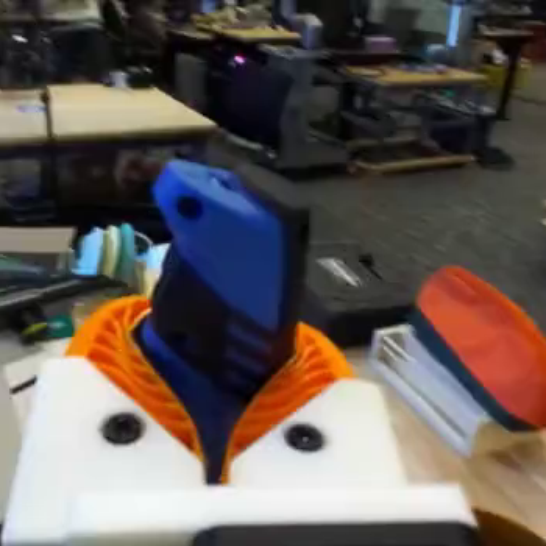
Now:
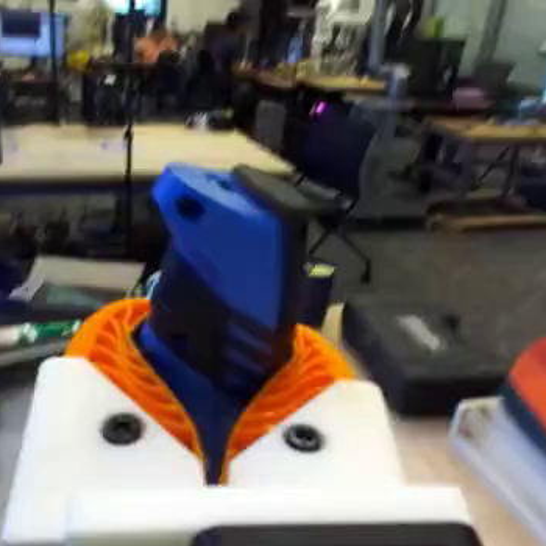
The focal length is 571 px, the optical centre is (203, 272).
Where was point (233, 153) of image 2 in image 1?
[156, 109]
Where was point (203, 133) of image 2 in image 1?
[124, 90]
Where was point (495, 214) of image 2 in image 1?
[412, 157]
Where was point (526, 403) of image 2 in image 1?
[431, 327]
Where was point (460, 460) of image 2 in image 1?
[379, 382]
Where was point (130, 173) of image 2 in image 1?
[53, 137]
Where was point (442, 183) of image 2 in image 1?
[361, 130]
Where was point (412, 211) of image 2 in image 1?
[334, 158]
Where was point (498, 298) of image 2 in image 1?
[415, 237]
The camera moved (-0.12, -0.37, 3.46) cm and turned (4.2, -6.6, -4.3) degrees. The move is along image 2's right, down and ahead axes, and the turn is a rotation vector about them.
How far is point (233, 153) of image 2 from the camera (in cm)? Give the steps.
Match in image 1: (156, 109)
Lens distortion: small
With the camera's turn undone = (156, 109) rotated by (-4.2, 6.6, 4.3) degrees = (233, 153)
Disparity in x = 233 - 233 = 0 px, too small to triangulate
Estimated depth ≈ 228.3 cm
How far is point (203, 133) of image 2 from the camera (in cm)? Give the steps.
Match in image 1: (124, 90)
Lens distortion: small
With the camera's turn undone = (124, 90) rotated by (-4.2, 6.6, 4.3) degrees = (203, 134)
Disparity in y = 134 - 133 = 1 px, too small to triangulate
Estimated depth ≈ 260.0 cm
